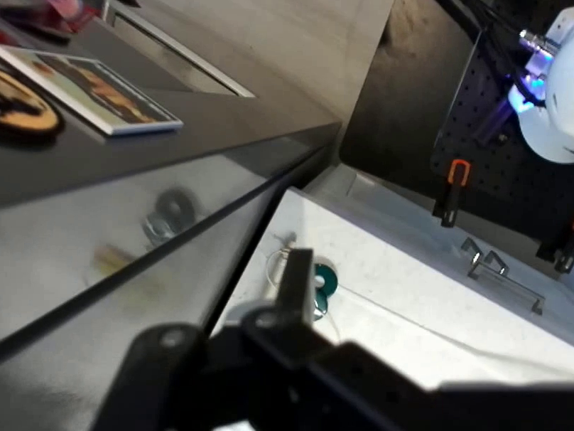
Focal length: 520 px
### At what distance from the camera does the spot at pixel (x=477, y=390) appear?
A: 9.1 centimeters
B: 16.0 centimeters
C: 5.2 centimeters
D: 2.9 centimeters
A: 9.1 centimeters

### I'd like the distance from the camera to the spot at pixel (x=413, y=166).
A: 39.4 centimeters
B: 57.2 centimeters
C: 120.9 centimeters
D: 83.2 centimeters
D: 83.2 centimeters

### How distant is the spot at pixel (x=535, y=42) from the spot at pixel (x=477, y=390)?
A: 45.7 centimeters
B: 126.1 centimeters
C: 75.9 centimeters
C: 75.9 centimeters

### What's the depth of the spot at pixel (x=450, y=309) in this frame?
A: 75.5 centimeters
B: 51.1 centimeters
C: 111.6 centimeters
A: 75.5 centimeters

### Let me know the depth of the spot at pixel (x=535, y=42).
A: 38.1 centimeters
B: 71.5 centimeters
B: 71.5 centimeters

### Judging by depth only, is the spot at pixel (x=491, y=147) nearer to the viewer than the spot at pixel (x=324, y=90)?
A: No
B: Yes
B: Yes

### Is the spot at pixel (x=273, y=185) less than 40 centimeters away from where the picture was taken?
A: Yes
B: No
B: No

